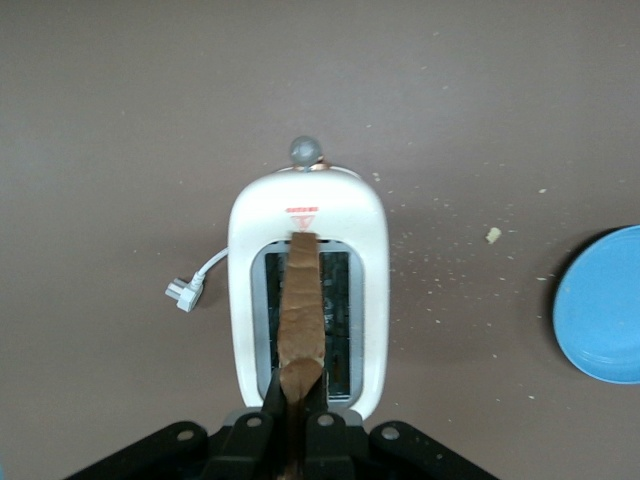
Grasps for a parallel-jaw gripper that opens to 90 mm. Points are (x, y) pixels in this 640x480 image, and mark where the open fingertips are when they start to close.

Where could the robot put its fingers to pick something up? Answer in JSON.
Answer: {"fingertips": [[185, 316], [198, 251]]}

